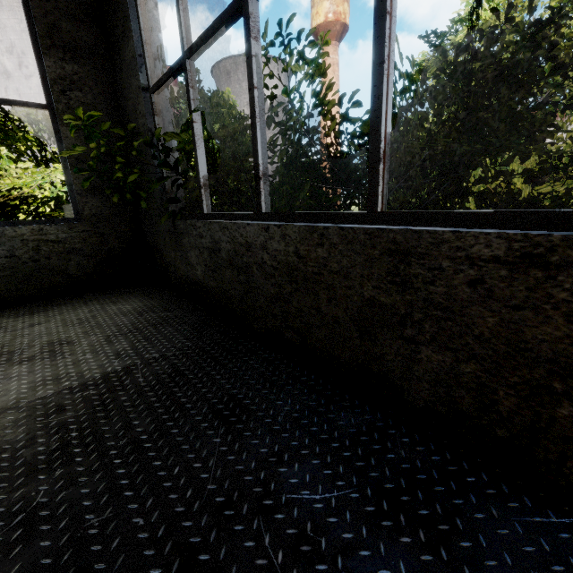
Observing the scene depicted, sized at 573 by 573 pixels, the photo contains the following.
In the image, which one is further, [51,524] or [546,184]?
[546,184]

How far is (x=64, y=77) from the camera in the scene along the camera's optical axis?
3.34 meters

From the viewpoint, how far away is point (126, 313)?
3.00 metres

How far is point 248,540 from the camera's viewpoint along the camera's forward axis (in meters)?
0.93

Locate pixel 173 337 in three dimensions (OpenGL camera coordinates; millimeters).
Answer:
(-946, -430, -2393)

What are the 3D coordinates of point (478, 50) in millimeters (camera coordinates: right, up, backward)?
(2643, 3247, -3943)

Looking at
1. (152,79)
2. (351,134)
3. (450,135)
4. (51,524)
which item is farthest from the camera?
(351,134)

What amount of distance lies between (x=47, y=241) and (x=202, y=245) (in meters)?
2.28

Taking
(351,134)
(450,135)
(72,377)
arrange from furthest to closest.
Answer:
(351,134)
(450,135)
(72,377)

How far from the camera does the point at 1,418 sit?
1536mm

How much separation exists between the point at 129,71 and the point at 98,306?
2652mm

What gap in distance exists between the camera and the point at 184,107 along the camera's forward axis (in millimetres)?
13477

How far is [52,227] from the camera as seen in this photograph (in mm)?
3510

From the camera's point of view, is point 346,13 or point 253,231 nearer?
point 253,231

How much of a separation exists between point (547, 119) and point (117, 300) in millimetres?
5081

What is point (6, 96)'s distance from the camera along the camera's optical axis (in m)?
51.2

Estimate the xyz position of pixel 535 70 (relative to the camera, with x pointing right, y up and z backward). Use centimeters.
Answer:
(305, 264, -350)

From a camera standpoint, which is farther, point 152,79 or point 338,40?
point 338,40

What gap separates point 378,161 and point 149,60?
3.05m

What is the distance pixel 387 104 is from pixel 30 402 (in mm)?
2445

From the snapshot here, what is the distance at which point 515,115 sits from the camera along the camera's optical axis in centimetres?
358

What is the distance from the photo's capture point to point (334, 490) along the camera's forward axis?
1.07 metres

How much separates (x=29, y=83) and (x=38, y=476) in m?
75.6
